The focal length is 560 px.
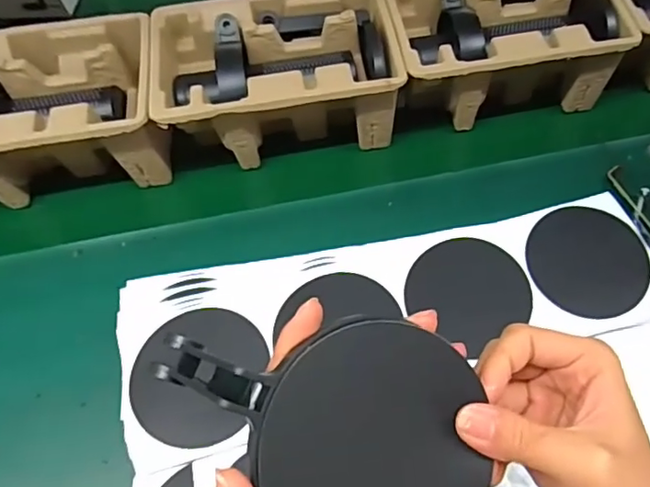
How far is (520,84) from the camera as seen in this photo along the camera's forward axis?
0.564 m

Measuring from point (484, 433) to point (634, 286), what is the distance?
0.251 metres

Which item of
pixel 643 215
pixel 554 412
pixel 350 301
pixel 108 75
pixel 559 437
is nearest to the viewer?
pixel 559 437

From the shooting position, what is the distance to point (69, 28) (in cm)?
55.6

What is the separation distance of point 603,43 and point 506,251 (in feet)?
0.746

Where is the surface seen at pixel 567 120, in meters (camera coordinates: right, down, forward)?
(0.274, -0.138, 0.598)

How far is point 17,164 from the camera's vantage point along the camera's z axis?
1.832 ft

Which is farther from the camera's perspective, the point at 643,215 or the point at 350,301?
the point at 643,215

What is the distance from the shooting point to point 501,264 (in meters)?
0.427

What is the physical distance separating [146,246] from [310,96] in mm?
212

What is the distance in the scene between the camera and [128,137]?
514 mm

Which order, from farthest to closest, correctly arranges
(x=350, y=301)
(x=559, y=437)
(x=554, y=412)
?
(x=350, y=301) → (x=554, y=412) → (x=559, y=437)

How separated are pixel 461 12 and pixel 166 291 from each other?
1.217 feet

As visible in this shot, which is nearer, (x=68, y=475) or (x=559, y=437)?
(x=559, y=437)

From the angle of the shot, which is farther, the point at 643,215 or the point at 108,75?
the point at 108,75

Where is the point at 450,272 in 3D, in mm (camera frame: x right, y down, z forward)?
(98, 22, 431)

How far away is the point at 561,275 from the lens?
1.366 feet

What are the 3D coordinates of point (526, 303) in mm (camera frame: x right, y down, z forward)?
(152, 45, 409)

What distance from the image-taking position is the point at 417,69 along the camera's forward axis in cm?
49.4

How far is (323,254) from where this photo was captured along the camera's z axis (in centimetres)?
46.2

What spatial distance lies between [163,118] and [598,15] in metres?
0.421

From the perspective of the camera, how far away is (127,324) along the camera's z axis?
0.436m

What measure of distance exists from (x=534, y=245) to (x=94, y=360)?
0.379 metres
